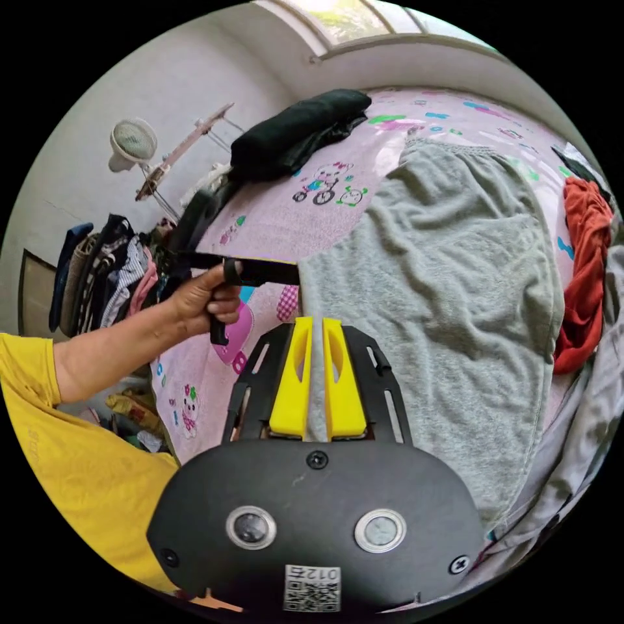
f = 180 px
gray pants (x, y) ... (449,274)
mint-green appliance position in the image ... Mint-green appliance not visible.
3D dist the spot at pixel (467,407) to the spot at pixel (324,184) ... 54.9 centimeters.
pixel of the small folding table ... Not visible.
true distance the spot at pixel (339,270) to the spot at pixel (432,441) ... 27.7 centimeters.
